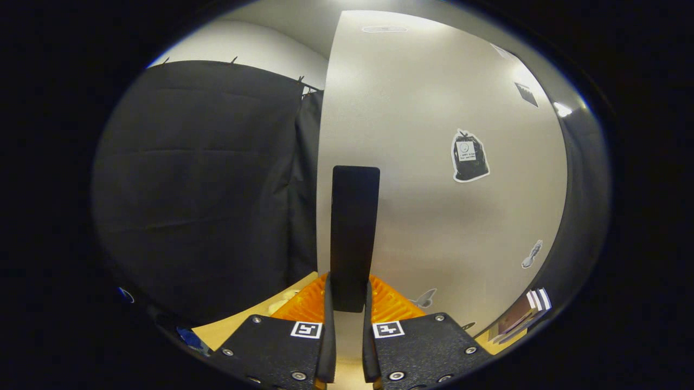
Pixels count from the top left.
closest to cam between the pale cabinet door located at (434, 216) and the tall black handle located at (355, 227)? the tall black handle
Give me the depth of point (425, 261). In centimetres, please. 16.1 centimetres
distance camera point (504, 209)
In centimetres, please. 13.9 centimetres
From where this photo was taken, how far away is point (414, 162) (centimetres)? 15.1 centimetres
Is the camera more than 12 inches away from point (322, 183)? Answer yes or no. no
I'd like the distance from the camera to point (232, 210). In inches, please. 36.2 inches
